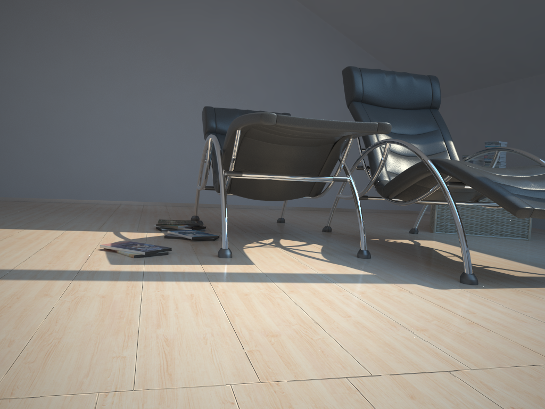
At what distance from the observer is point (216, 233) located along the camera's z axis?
327 centimetres

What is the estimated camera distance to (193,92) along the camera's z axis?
17.9 feet

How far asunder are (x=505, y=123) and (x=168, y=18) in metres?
3.83

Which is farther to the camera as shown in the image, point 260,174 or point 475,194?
point 475,194

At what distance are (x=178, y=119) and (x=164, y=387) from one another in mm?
4797

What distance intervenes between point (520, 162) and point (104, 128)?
4.40m

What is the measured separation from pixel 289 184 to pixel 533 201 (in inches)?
55.8

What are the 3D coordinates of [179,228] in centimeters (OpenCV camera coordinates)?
(-64, 17, 326)

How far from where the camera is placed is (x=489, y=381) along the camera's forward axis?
40.5 inches

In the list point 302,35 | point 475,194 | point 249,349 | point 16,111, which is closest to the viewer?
point 249,349

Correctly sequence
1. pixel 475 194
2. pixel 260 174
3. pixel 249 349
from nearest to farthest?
pixel 249 349, pixel 260 174, pixel 475 194

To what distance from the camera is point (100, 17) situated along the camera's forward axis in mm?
5160

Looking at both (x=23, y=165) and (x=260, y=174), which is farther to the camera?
(x=23, y=165)

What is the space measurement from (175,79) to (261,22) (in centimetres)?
123

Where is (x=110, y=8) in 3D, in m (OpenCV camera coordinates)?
(-1.78, -2.15, 5.18)

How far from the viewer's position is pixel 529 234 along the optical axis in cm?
378

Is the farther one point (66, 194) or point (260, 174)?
point (66, 194)

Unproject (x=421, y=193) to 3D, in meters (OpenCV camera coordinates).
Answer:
(0.88, -0.07, 2.80)

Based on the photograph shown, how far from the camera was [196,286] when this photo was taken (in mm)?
1737

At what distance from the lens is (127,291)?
5.34ft

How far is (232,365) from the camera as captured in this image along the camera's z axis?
1.04 m

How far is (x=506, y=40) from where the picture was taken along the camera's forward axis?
14.1 ft

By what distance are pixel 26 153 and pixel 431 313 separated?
15.8ft
